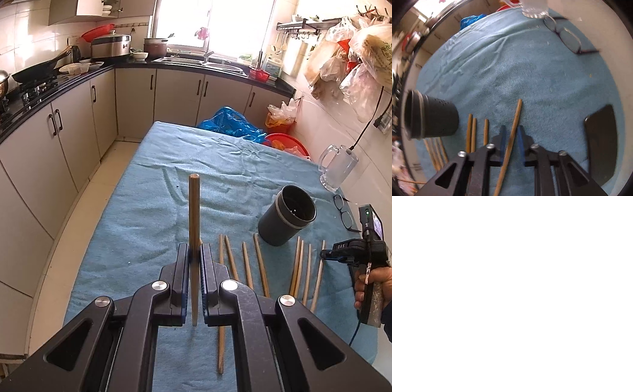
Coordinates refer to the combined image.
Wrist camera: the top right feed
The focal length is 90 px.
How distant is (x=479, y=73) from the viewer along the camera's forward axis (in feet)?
0.54

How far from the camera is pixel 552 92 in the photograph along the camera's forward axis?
0.12 m

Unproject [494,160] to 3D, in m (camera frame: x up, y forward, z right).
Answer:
(-0.045, 0.064, -0.013)

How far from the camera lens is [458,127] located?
0.16 metres

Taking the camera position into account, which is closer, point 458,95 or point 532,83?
point 532,83

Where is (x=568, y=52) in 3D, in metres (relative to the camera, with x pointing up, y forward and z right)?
(0.095, 0.126, 0.105)

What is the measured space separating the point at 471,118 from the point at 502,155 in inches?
4.00

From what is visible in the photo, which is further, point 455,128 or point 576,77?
point 455,128

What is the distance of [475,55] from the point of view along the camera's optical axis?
0.584 ft

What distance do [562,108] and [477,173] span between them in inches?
4.92

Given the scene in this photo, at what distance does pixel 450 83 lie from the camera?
0.610 feet

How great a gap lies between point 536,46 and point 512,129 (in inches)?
5.95

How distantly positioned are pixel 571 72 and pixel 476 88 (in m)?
0.17

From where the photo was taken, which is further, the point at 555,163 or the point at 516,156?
the point at 516,156

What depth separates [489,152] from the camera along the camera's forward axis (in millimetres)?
71

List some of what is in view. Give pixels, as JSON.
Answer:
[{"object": "black phone", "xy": [601, 141]}, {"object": "cup", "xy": [431, 119]}]

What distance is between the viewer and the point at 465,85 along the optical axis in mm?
170

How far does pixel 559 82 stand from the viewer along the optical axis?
124mm
